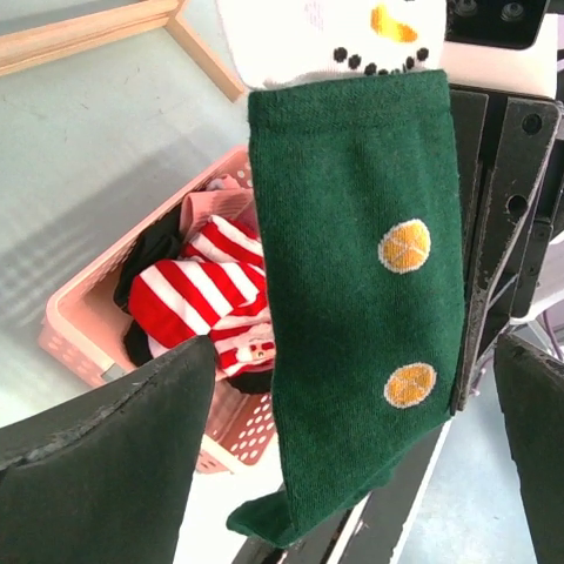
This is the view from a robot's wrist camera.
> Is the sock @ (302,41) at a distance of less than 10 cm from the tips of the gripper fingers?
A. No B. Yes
B
